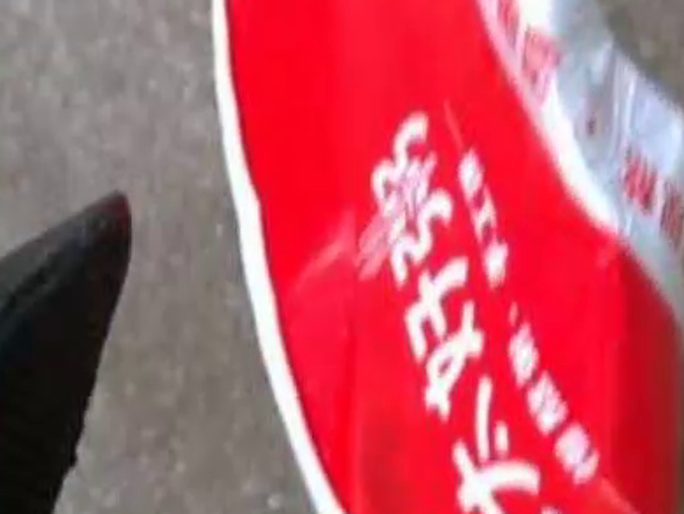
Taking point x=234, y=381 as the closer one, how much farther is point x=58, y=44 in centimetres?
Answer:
Point x=58, y=44 is 4.6 centimetres farther back.
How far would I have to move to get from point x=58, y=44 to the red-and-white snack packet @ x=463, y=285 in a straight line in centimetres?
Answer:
Around 15.7 centimetres.
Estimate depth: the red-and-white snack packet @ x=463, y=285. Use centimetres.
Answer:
14.9 centimetres.
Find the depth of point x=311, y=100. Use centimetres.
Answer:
18.9 centimetres from the camera.
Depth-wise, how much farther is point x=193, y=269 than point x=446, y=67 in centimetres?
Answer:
Something like 6.9 centimetres.
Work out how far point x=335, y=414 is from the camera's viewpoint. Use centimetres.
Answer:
Its depth is about 17.6 centimetres.
